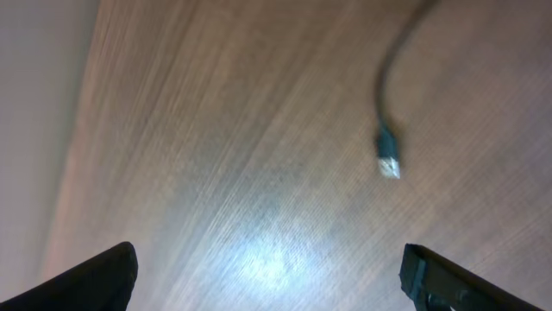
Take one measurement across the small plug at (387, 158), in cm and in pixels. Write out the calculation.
Physical span: about 3.7 cm
Edges: (384, 126), (390, 177)
Apparent span = sqrt((390 - 384)^2 + (177 - 126)^2) = 51 px
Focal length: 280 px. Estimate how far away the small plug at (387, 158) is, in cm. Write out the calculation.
Depth = focal length * physical span / apparent span = 280 * 3.7 / 51 = 20.3 cm
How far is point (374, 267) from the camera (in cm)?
21.6
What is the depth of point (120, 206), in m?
0.35
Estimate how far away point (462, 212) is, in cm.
18.4
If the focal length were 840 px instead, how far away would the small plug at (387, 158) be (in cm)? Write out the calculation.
Depth = focal length * physical span / apparent span = 840 * 3.7 / 51 = 60.9 cm
